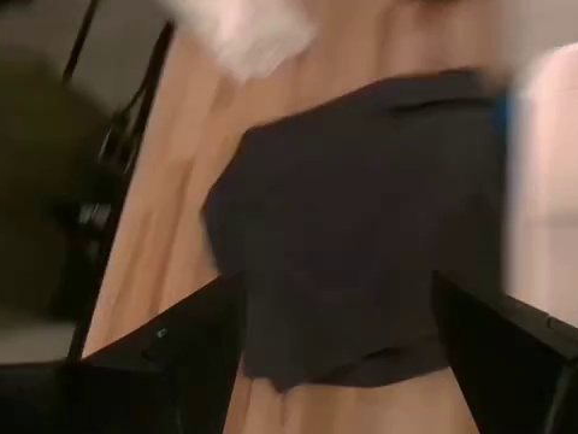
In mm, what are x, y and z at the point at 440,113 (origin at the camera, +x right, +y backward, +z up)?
(135, -342, 92)

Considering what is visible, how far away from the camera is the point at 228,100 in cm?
52.1

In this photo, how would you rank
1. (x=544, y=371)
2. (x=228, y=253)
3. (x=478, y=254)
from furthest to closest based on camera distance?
1. (x=228, y=253)
2. (x=478, y=254)
3. (x=544, y=371)

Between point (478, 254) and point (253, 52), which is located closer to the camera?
point (478, 254)

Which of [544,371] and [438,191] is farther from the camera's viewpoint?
[438,191]

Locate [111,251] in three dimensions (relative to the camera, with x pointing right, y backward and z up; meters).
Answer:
(-0.232, -0.518, -0.045)

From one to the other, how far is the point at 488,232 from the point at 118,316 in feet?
1.38

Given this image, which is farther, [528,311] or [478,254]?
[478,254]

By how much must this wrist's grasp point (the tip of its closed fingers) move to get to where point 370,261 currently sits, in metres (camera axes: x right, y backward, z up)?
(0.057, -0.236, -0.020)

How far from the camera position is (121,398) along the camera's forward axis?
0.156ft

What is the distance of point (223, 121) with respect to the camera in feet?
1.68

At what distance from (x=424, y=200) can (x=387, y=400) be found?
0.18m

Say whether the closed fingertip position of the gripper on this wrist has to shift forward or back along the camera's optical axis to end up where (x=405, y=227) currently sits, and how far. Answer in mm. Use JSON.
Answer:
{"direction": "forward", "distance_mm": 224}

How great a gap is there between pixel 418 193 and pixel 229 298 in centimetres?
28.0

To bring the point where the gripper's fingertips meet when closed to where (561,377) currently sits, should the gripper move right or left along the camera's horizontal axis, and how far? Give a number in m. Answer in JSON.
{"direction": "right", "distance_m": 0.027}

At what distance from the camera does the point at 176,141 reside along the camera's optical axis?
0.53 meters

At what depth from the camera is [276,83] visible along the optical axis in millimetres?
497

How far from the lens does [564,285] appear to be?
30.9cm

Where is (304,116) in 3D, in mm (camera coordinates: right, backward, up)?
(17, -432, 111)

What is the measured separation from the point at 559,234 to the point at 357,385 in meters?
0.22

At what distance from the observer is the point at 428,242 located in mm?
317

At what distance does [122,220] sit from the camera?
1.722ft

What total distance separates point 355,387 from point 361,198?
17.6 centimetres

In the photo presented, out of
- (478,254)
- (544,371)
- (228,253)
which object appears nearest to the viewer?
(544,371)

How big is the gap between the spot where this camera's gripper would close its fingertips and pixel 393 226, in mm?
244

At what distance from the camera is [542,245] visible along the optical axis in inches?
12.68

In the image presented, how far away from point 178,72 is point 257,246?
328 millimetres
